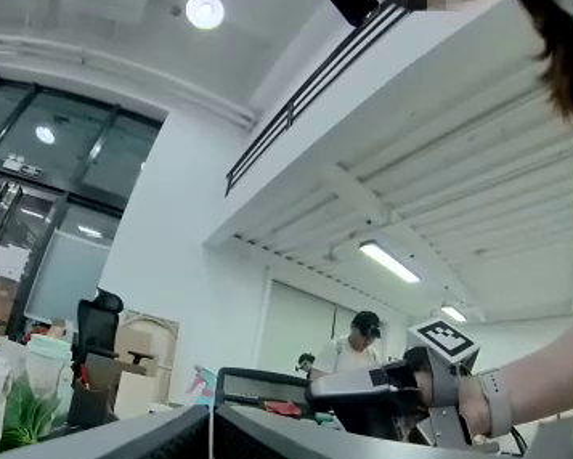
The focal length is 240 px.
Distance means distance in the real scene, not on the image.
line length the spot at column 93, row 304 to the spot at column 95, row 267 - 5.1 feet
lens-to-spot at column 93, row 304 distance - 4.6 feet
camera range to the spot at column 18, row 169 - 7.2 feet
